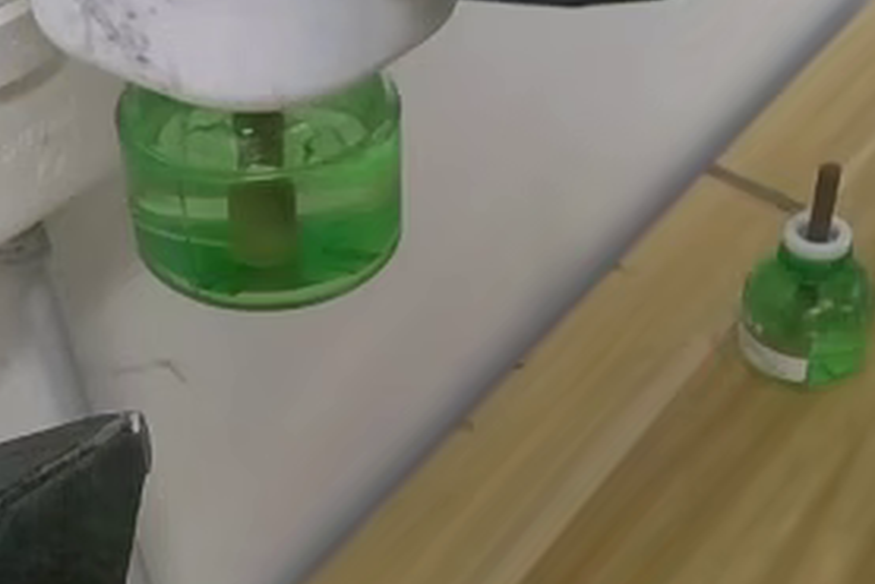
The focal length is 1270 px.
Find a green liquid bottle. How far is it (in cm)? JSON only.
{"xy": [260, 206], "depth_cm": 17.2}
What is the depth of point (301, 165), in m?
0.17
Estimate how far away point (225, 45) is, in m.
0.15
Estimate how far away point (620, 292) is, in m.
0.45
